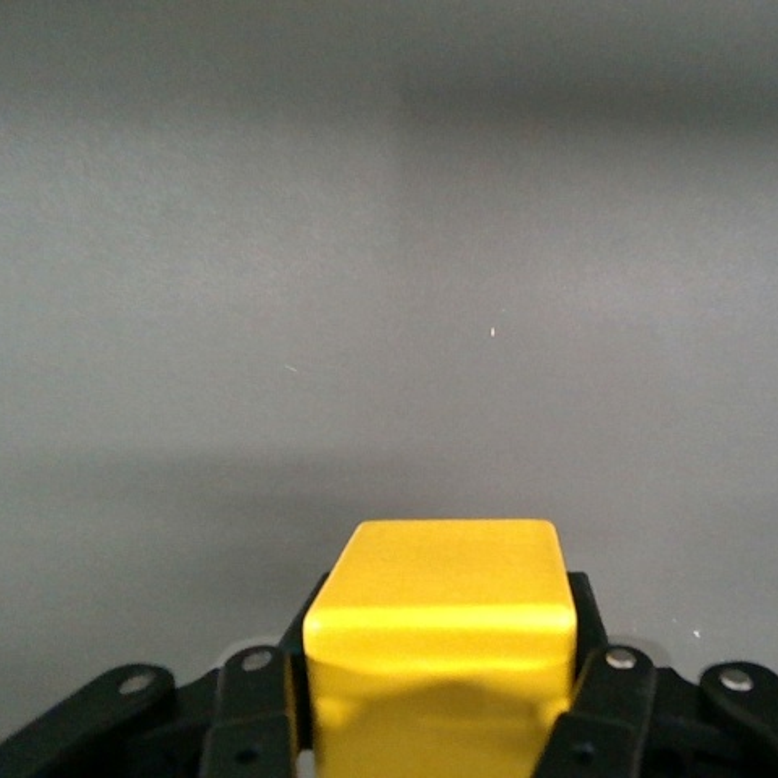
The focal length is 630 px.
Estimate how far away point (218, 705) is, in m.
0.102
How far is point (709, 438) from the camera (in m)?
0.395
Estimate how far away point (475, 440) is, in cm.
39.5
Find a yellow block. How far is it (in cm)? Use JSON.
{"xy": [440, 628], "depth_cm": 11.2}
